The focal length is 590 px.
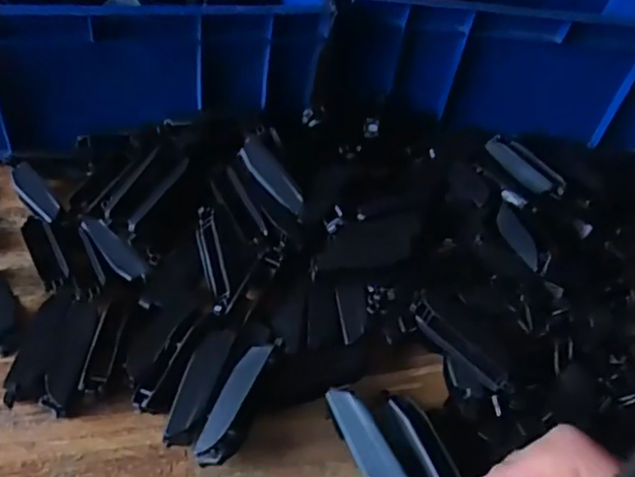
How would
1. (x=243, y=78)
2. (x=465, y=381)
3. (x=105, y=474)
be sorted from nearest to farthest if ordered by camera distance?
1. (x=105, y=474)
2. (x=465, y=381)
3. (x=243, y=78)

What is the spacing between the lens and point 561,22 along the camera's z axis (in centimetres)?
45.9

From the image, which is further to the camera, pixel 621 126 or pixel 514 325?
pixel 621 126

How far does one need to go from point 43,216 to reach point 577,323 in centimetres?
35.7

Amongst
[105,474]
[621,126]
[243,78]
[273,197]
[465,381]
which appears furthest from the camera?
[621,126]

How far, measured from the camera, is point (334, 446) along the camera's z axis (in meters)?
0.331

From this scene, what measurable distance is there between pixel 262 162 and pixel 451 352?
0.182m

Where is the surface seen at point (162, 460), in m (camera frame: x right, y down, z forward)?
(-0.082, 0.118, 0.311)

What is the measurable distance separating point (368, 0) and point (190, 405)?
31.5 cm

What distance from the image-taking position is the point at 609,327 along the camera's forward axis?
37.9cm

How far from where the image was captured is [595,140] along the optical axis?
537 mm

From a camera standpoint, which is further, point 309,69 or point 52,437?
point 309,69

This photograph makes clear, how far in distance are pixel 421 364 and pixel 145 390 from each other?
16.6 centimetres

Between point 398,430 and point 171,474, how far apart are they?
123mm

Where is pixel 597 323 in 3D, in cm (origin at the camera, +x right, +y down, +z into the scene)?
(17.4, 5.3, 38.1)

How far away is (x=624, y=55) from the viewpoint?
1.593 ft

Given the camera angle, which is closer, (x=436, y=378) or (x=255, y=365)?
(x=255, y=365)

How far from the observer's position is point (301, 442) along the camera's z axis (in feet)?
1.082

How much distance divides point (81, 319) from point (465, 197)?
0.939ft

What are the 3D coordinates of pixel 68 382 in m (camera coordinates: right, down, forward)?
(-0.135, 0.078, 0.315)

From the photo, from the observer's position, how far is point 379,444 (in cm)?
31.0

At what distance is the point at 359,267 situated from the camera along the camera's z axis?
0.389m

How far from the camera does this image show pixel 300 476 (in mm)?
317
